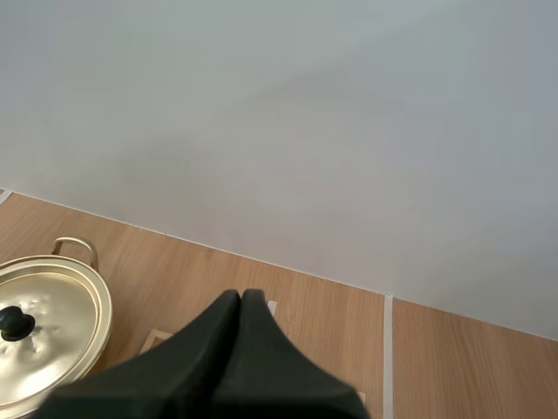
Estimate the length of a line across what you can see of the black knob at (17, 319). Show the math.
True size ≈ 3.4 cm
Edges: (17, 306), (17, 340)
Apparent size = 340 − 306 = 34 px
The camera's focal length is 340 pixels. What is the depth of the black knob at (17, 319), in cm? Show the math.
Depth = focal length × true size ÷ apparent size = 340 × 3.4 ÷ 34 = 34.0 cm
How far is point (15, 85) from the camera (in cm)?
37.7
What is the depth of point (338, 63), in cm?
28.0
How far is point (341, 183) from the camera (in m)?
0.373
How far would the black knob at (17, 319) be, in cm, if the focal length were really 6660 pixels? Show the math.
Depth = focal length × true size ÷ apparent size = 6660 × 3.4 ÷ 34 = 666.0 cm
